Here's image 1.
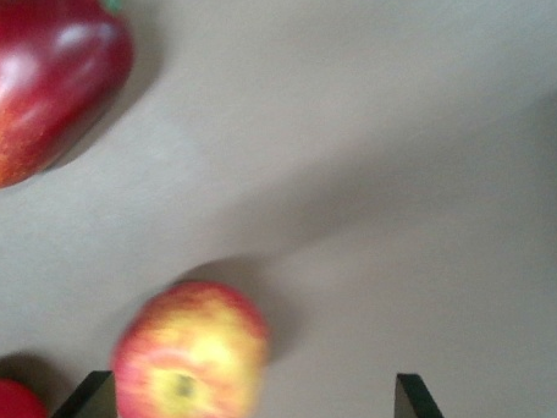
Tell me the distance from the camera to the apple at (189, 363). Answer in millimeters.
Roughly 202 millimetres

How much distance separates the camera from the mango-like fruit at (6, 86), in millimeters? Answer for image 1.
Roughly 189 millimetres

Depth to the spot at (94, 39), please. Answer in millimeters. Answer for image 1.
Roughly 194 millimetres

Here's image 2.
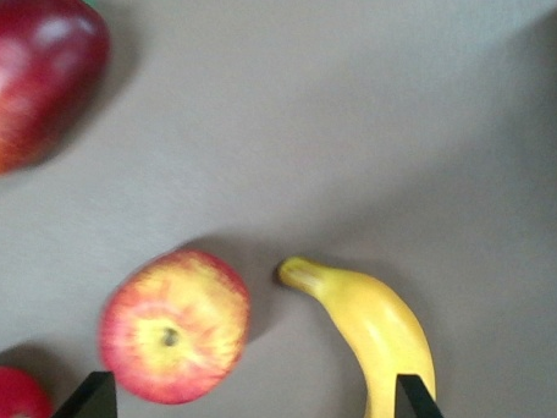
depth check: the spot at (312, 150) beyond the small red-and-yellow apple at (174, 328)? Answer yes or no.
Yes

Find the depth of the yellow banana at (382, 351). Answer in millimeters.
Roughly 243 millimetres

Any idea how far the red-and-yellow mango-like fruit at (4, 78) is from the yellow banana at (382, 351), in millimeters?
Roughly 226 millimetres

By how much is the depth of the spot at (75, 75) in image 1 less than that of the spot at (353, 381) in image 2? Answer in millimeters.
86 millimetres

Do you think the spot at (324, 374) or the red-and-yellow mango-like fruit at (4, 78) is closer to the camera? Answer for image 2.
The red-and-yellow mango-like fruit at (4, 78)

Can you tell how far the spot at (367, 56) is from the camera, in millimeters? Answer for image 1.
Roughly 233 millimetres

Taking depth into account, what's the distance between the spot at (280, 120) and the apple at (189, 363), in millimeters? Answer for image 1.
Roughly 124 millimetres

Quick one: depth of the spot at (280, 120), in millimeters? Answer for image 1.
Roughly 241 millimetres

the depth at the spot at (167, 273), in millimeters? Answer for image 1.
Roughly 260 millimetres

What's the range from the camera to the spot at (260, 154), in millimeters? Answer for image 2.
Roughly 269 millimetres

